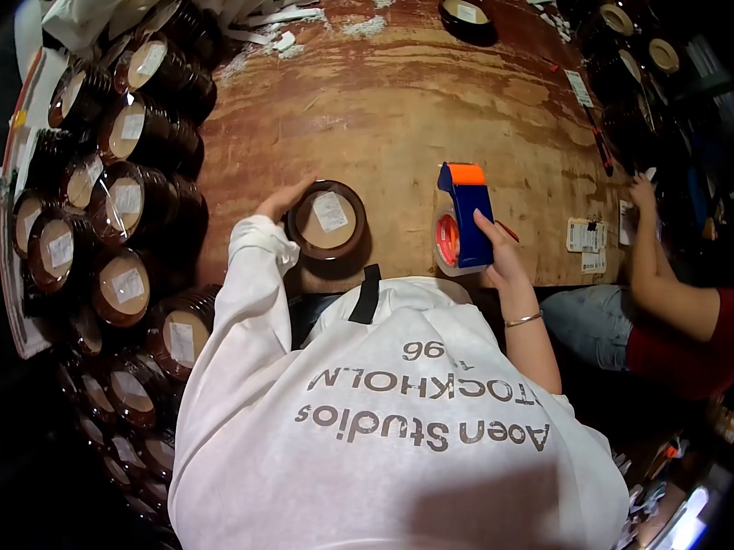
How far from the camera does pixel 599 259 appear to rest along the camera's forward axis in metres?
0.59

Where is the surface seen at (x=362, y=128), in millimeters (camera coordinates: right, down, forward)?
(-8, -317, 550)

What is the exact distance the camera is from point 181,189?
435mm

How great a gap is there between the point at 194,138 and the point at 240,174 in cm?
14.5

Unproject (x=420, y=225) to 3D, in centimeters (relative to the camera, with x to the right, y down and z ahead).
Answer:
(11.4, -10.5, 58.7)

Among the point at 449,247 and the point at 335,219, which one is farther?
the point at 335,219

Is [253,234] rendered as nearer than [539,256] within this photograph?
Yes

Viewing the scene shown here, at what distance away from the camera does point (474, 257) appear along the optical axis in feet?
1.20

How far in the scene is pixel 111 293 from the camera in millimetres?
356

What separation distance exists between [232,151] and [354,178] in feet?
0.96

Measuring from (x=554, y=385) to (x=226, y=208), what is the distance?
27.72 inches

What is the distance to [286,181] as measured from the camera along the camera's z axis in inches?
22.31

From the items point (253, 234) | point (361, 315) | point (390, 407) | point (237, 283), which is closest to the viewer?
point (390, 407)

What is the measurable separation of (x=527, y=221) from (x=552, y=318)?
0.997 ft

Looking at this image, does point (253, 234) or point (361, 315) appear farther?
point (361, 315)

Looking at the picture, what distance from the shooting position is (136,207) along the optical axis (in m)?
0.35

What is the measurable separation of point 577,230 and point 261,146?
80.4 centimetres

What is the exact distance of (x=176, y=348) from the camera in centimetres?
40.8

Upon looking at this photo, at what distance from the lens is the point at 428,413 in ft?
0.64

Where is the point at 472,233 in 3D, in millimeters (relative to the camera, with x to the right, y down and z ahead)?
(141, -55, 356)

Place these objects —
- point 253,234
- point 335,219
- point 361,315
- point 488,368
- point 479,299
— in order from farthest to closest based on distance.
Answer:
point 479,299 > point 335,219 > point 361,315 > point 253,234 > point 488,368

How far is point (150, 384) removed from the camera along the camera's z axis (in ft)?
1.11

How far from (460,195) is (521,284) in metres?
0.15
